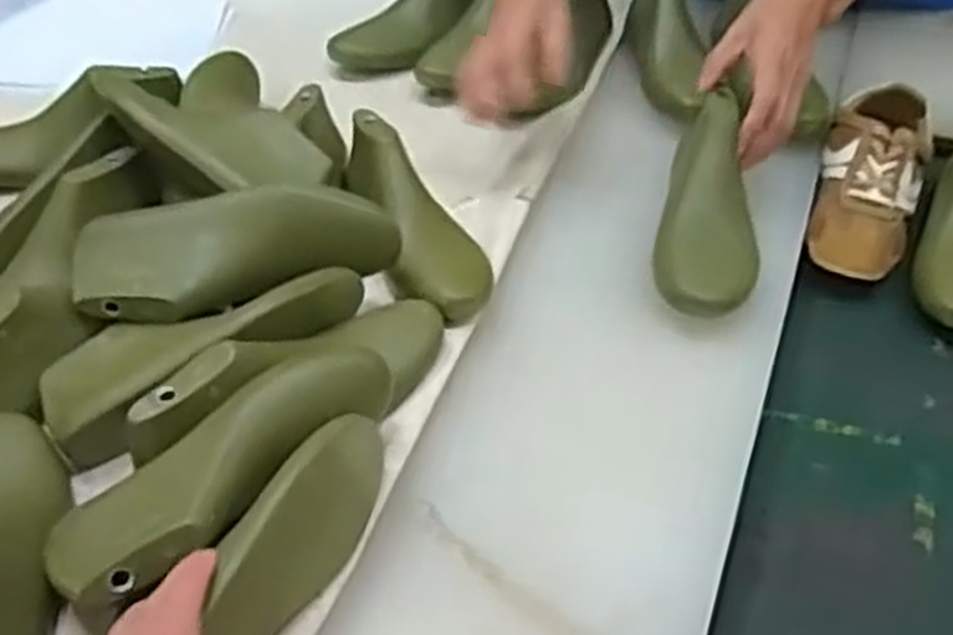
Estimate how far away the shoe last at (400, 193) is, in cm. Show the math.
Endpoints: (352, 117), (486, 301)
True span ≈ 19.7 cm
Span in the image = sqrt((486 - 352)^2 + (301 - 117)^2) = 228 px
Focal length ≈ 1000 px
Depth = focal length * true span / span in the image = 1000 * 19.7 / 228 = 86.4 cm
